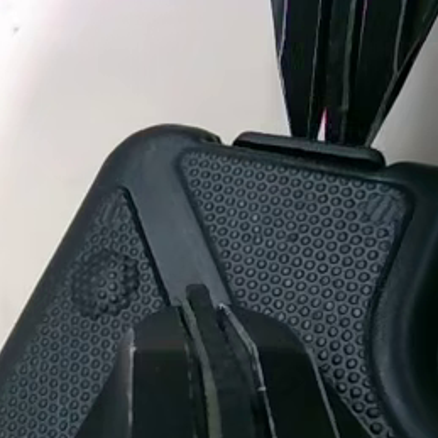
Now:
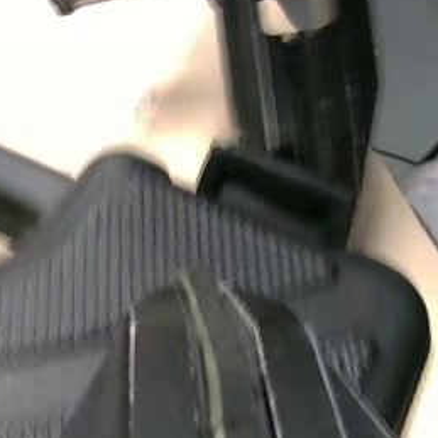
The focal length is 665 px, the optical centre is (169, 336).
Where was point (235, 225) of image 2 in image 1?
moved
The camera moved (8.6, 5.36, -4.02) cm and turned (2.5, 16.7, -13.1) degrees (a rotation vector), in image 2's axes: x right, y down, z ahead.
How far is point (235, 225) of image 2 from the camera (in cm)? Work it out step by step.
In image 1: it moved, so can't triangulate
Estimated depth ~ 12.1 cm
